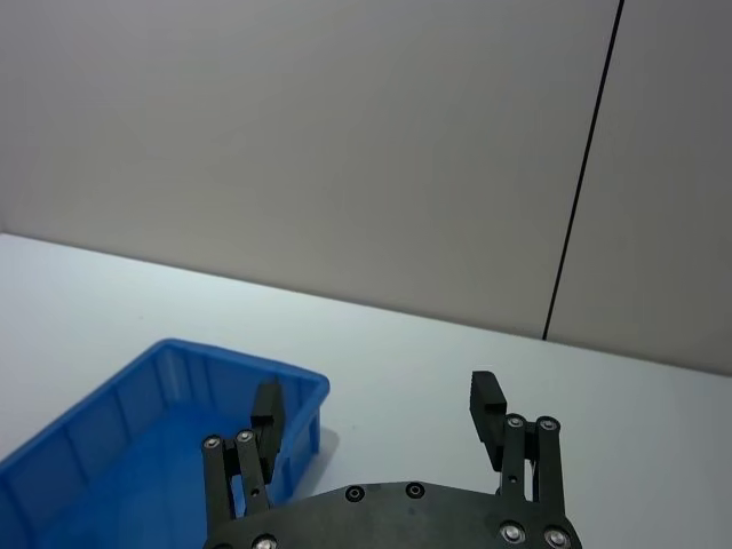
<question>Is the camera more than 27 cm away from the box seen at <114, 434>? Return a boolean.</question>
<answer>True</answer>
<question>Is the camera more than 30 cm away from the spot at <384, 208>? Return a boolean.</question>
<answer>True</answer>
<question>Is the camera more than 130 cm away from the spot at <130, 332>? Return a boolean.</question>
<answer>False</answer>
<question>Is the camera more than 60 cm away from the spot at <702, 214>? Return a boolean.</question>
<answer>False</answer>
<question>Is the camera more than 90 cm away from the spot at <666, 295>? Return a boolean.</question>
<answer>False</answer>
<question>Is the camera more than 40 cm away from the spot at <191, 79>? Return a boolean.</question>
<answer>True</answer>
